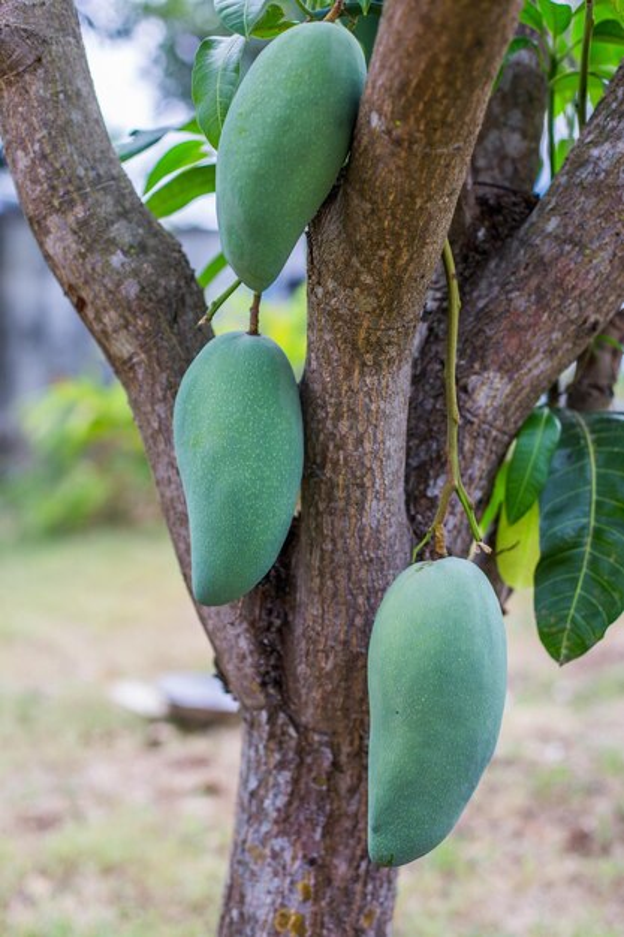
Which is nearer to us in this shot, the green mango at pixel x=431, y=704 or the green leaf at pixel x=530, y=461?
the green mango
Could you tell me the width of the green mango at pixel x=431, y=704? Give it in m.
approximately 0.062 m
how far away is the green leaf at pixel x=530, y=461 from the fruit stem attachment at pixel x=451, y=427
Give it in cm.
approximately 11.8 cm
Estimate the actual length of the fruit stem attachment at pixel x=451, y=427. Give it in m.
approximately 0.156 m
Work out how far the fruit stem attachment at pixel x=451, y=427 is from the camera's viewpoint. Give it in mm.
approximately 746 mm
